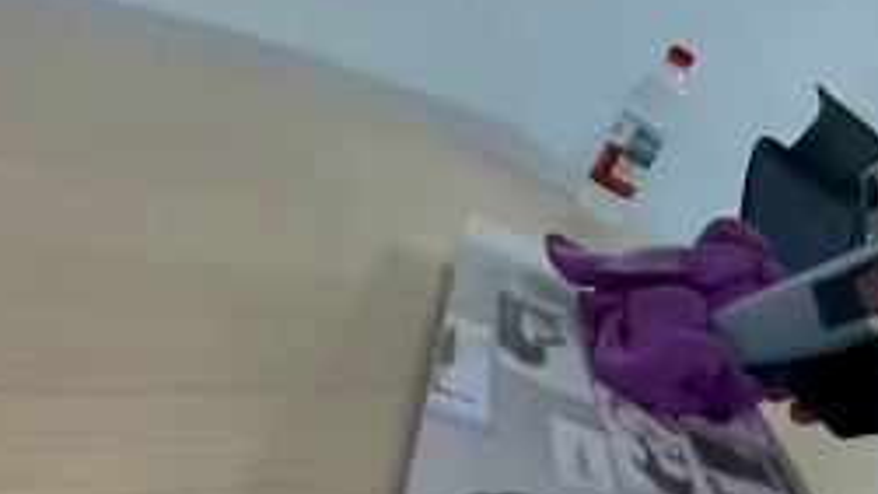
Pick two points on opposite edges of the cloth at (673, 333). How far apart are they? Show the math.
Real size ≈ 7.1 cm
Opposite edges: (665, 249), (682, 416)
Size in the image = √((682 - 665)² + (416 - 249)²) = 168 px
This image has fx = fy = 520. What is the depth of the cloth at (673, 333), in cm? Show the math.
Distance from the camera = focal length × real size / size in the image = 520 × 7.1 / 168 = 22.0 cm
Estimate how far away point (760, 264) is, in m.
0.222
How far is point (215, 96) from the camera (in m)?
0.433
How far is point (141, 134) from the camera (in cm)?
30.2
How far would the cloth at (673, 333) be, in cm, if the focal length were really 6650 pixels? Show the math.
Distance from the camera = focal length × real size / size in the image = 6650 × 7.1 / 168 = 281.0 cm
